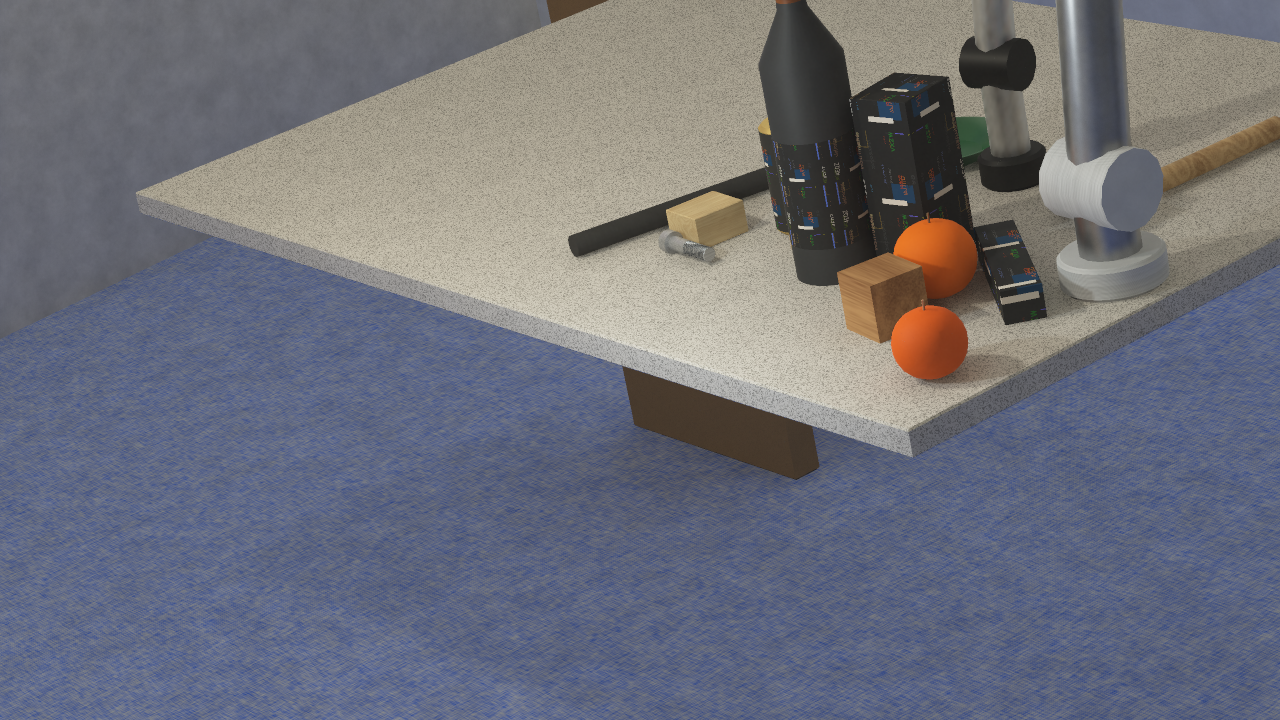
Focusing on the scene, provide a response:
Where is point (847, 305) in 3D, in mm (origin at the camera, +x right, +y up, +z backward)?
(205, 54, -3333)

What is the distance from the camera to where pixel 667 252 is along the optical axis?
3636mm

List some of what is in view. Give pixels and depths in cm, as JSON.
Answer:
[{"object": "cube", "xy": [880, 294], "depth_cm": 328.5}, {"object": "box", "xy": [1010, 272], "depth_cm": 330.8}]

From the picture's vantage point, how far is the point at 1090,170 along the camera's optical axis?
3250mm

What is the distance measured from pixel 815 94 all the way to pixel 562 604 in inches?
69.27

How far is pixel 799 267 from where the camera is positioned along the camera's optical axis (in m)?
3.484

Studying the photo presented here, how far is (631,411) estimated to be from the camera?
18.474 feet

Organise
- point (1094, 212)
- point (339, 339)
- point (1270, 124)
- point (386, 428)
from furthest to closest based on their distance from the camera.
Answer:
point (339, 339) → point (386, 428) → point (1270, 124) → point (1094, 212)

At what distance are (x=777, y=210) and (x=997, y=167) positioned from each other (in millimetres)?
239

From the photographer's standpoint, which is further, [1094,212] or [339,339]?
[339,339]

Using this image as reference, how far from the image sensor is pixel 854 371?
3.248 meters

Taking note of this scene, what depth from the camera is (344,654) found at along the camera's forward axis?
4.990 metres

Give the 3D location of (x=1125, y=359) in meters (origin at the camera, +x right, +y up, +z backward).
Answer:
(0.782, 0.001, -5.444)

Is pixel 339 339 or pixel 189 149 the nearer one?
pixel 339 339

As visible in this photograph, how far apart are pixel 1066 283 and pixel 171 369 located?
3186mm

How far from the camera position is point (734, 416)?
209.39 inches

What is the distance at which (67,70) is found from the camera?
6577 mm

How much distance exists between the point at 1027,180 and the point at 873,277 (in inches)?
15.01
